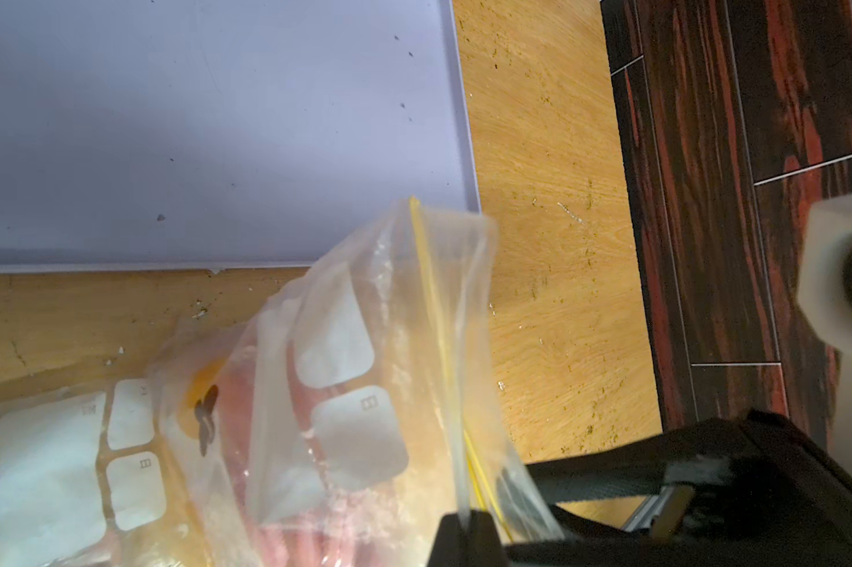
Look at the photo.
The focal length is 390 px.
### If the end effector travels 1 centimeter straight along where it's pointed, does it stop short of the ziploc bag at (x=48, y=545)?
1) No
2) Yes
2

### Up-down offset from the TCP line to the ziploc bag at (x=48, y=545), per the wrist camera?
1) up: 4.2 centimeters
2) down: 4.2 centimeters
2

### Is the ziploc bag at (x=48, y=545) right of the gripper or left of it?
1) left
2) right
1

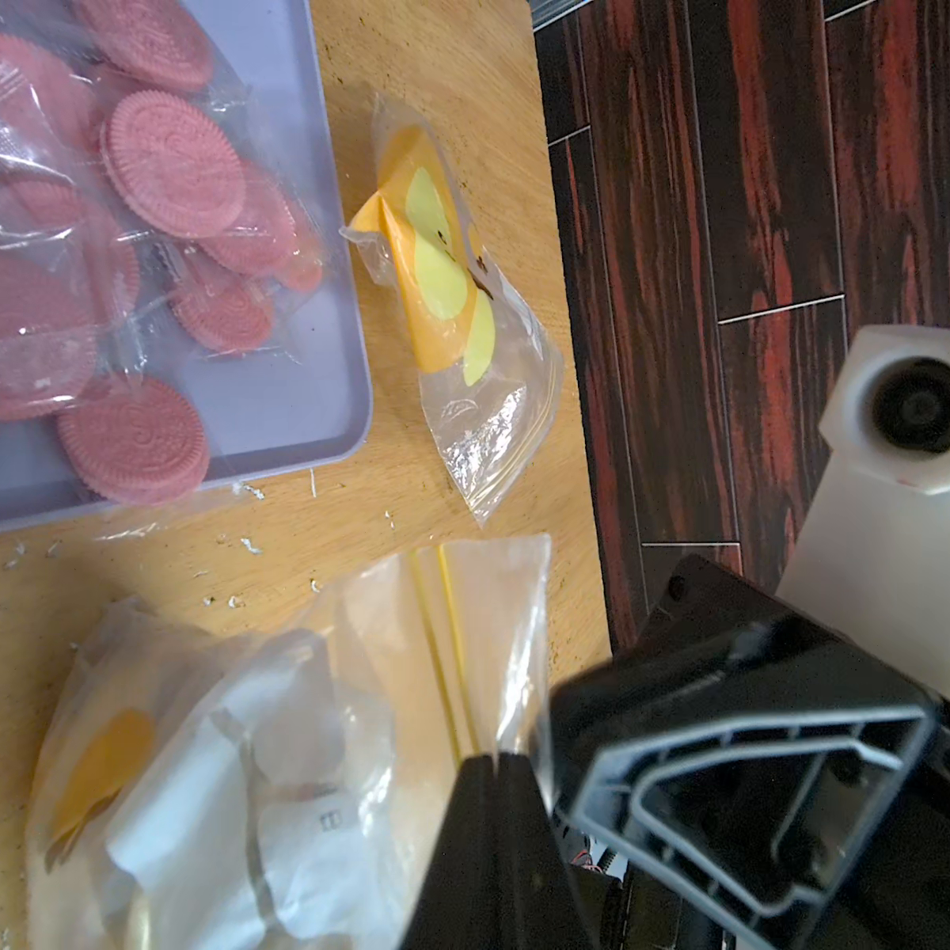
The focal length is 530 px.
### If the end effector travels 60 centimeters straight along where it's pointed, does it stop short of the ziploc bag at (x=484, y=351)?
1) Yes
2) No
2

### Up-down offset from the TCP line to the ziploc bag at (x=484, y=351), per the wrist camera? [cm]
up: 1.3 centimeters

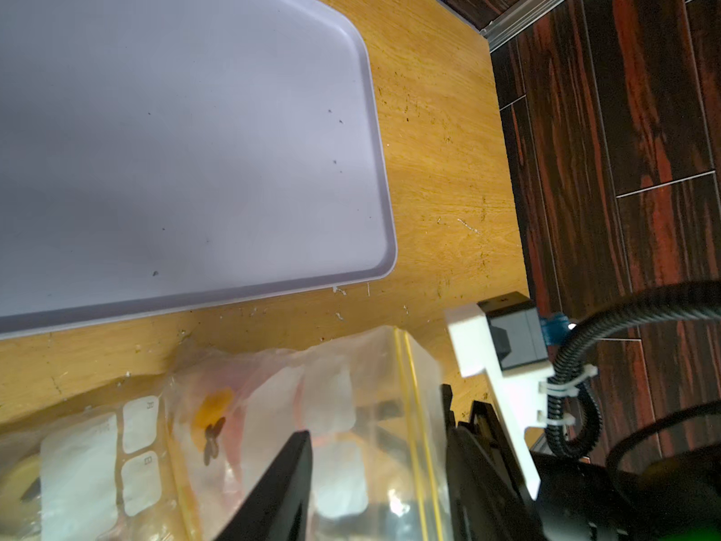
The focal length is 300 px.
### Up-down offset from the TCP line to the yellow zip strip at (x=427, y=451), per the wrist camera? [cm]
down: 0.2 centimeters

